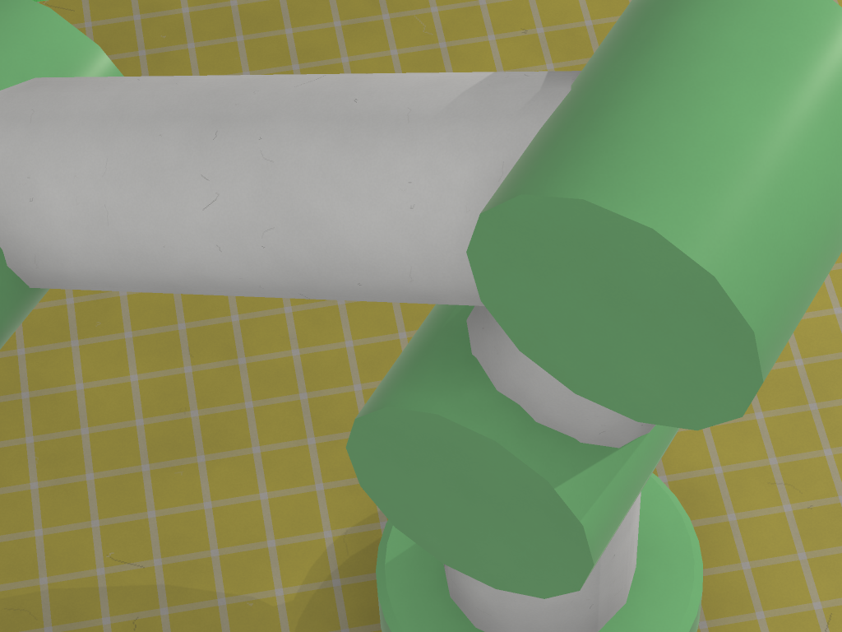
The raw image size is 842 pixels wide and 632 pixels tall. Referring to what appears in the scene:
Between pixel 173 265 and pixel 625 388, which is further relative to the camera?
pixel 173 265

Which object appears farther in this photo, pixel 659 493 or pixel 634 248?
pixel 659 493

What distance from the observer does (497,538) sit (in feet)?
3.20

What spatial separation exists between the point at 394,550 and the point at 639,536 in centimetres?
10.6

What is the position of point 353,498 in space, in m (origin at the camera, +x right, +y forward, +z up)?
(-0.030, 1.162, -0.082)

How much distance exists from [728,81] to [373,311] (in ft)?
1.43

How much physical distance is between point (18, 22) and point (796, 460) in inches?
16.16

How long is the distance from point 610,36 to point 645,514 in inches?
12.19

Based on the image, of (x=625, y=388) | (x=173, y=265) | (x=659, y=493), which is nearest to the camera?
(x=625, y=388)

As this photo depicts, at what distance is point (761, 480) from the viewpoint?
116.1 centimetres

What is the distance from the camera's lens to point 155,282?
0.94 m

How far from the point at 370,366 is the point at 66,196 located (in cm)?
29.7

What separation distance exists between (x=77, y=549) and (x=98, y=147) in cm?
27.7

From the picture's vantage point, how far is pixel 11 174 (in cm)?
94.8

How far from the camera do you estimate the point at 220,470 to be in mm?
1174

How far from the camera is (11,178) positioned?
0.95m

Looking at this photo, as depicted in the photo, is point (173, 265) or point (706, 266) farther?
point (173, 265)

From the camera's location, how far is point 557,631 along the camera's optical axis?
1.06 metres

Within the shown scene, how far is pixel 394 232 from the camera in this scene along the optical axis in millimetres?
869

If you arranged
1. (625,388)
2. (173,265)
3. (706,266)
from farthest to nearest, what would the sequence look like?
(173,265), (625,388), (706,266)

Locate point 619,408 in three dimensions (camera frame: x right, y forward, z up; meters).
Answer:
(0.067, 0.863, -0.031)

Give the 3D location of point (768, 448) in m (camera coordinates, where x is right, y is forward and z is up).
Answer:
(0.158, 1.171, -0.060)

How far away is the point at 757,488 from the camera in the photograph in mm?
1158
